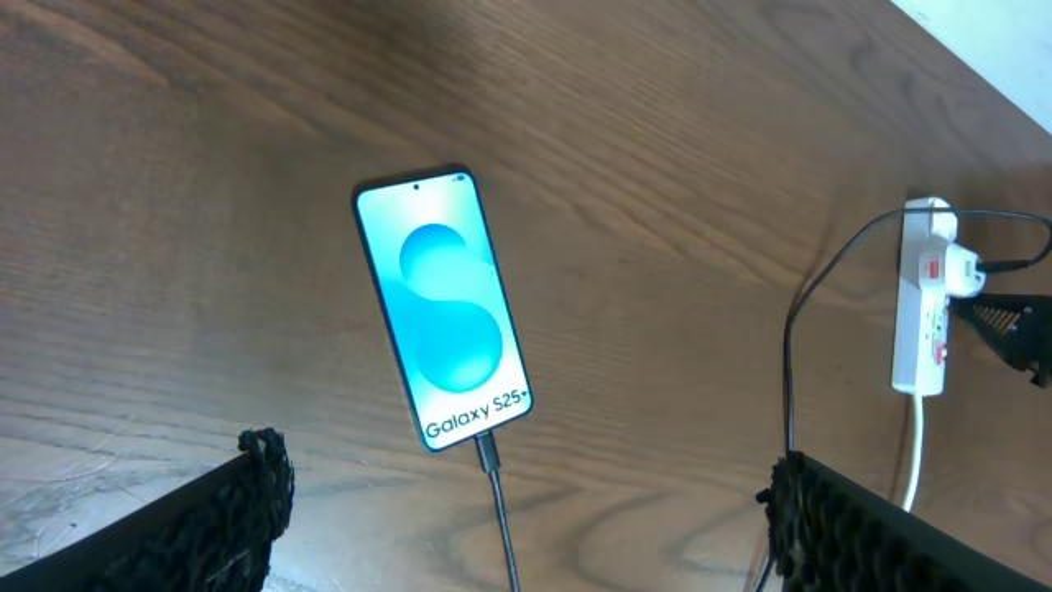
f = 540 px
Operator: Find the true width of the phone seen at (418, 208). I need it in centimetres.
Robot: 7.2
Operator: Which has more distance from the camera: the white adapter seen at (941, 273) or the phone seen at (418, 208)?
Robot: white adapter
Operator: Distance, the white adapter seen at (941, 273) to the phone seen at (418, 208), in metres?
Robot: 0.503
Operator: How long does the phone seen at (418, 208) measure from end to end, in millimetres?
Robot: 160
